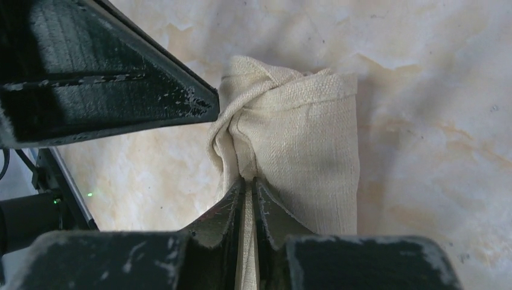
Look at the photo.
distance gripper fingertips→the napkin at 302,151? 0.044 m.
